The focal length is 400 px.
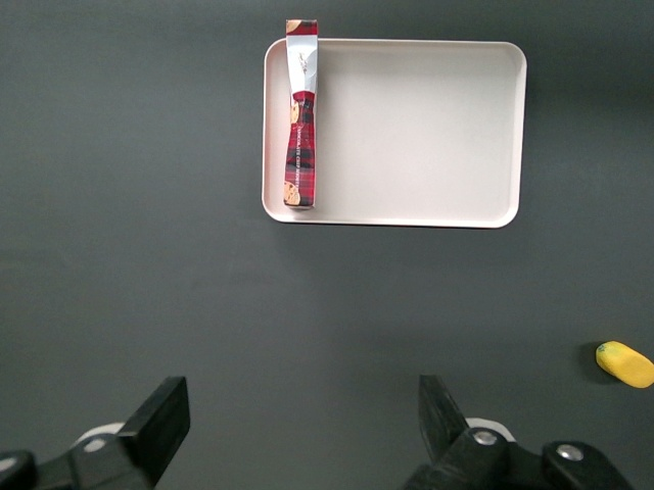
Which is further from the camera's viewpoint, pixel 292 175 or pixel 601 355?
pixel 601 355

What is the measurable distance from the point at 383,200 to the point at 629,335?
0.426 metres

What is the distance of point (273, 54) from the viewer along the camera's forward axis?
59.2 centimetres

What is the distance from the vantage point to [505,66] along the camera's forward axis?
58.1 cm

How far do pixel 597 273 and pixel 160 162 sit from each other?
2.242 feet

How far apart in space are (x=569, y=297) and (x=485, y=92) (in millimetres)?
333

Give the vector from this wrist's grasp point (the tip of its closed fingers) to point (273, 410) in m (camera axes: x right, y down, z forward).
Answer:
(-0.077, 0.201, 0.459)

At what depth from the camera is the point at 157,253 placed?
24.16 inches

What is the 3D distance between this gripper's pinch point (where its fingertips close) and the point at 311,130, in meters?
0.415

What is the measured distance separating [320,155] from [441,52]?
0.235 m

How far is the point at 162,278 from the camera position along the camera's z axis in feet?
2.020

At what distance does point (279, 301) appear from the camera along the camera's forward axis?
0.612 m

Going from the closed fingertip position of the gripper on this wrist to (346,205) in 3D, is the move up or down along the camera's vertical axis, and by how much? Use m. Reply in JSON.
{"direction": "up", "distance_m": 0.120}

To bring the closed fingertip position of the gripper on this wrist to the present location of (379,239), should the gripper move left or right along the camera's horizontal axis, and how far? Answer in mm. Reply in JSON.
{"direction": "right", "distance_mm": 87}

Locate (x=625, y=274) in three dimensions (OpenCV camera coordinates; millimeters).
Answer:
(445, 36, 592)

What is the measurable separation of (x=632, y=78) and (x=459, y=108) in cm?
25.1

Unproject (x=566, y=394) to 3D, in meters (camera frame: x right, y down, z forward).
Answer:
(0.364, 0.222, 0.605)

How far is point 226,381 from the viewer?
2.043 ft

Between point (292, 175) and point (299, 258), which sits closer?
point (292, 175)

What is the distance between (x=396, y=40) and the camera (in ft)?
1.907

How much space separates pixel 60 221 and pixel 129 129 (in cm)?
18.1

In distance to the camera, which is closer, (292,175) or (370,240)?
(292,175)

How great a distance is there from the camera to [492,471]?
90 millimetres

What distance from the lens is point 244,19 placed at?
0.590m

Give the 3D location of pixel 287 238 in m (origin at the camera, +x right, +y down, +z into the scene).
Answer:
(-0.064, -0.018, 0.606)
